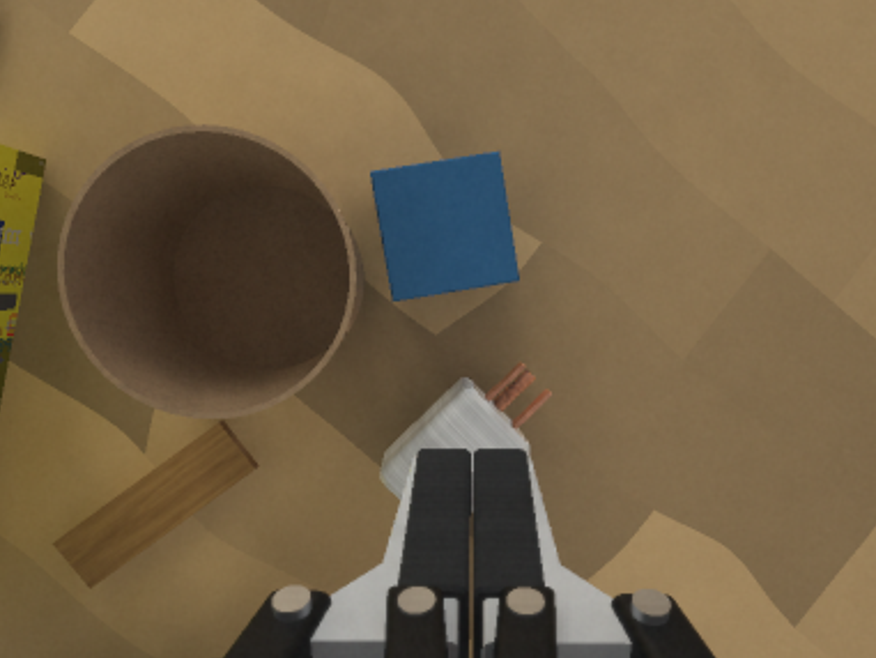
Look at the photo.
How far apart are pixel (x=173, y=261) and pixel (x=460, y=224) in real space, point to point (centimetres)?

10.1

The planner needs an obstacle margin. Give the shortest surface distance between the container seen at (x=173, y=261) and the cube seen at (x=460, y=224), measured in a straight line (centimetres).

0.8

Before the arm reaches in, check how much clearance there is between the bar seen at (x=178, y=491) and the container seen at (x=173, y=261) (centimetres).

2.0

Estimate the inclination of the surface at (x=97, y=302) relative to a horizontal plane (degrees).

86

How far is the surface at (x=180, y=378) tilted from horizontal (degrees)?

86

